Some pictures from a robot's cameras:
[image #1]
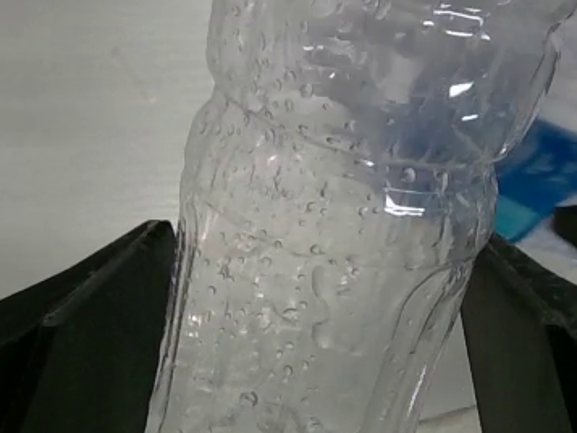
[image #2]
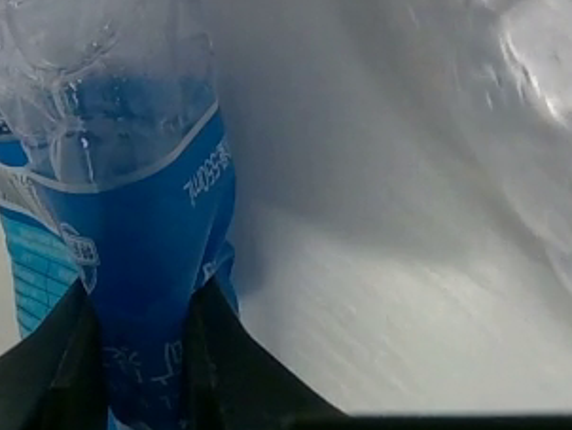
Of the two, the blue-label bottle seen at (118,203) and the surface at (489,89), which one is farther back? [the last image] The surface at (489,89)
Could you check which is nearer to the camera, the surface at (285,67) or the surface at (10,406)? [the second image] The surface at (10,406)
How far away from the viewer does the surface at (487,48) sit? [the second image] ~13.7 centimetres
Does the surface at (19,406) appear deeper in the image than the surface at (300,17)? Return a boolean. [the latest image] False
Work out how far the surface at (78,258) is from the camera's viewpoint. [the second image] ~11.4 centimetres
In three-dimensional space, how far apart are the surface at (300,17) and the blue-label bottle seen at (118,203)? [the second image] ~5.7 centimetres
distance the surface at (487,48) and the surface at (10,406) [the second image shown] ~10.0 centimetres
